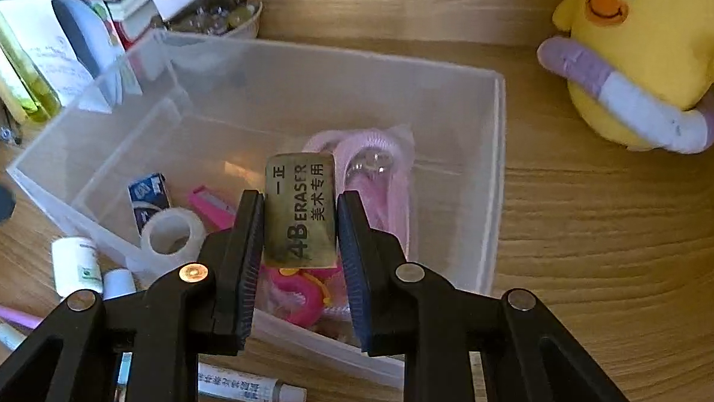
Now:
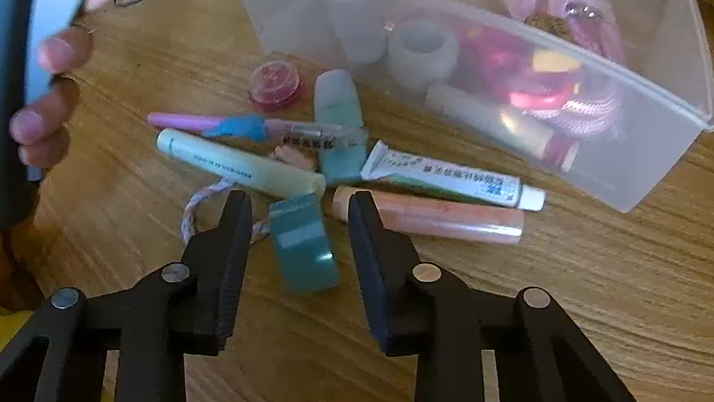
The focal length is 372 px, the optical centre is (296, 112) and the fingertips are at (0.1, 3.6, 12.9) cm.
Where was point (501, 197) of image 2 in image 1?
[257, 400]
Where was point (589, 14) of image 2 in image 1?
[378, 168]
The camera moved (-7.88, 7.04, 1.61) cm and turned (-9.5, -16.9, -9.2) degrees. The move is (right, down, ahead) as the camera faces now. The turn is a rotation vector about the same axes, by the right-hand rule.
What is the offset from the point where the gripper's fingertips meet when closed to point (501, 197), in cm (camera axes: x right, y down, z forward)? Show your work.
In image 1: (257, 400)
Lens distortion: too large to triangulate
Estimated depth ≈ 13.5 cm
Right of the camera ≈ 8.5 cm
Down from the camera ≈ 3.5 cm
From the fingertips = (right, down, depth) - fingertips = (8.5, 3.5, 13.5) - (0.1, 3.6, 12.9) = (8.4, -0.1, 0.6) cm
Between the fingers? no
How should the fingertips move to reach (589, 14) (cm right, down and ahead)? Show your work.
In image 1: (378, 168)
Lens distortion: too large to triangulate
Estimated depth ≈ 17.1 cm
Right of the camera ≈ 18.1 cm
Down from the camera ≈ -6.0 cm
From the fingertips = (right, down, depth) - fingertips = (18.1, -6.0, 17.1) - (0.1, 3.6, 12.9) = (18.0, -9.6, 4.2) cm
Between the fingers? no
